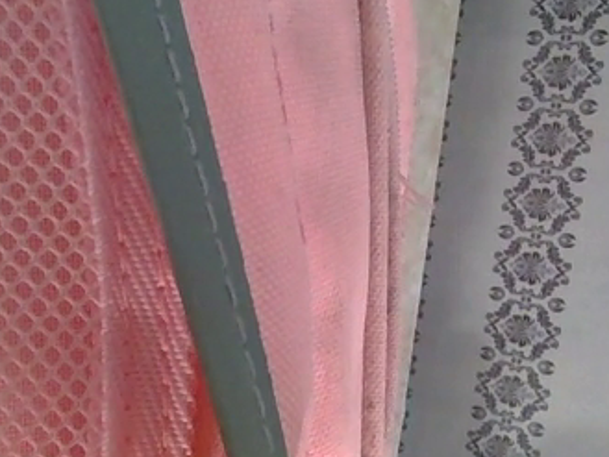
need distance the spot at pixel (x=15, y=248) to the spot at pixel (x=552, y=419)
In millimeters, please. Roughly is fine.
661
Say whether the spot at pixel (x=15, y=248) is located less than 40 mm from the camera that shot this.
Nope
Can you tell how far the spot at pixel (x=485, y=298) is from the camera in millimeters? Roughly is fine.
709
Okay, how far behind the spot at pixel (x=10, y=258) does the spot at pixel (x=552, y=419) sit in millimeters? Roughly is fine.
578
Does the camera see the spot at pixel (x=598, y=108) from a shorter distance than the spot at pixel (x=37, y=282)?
Nope
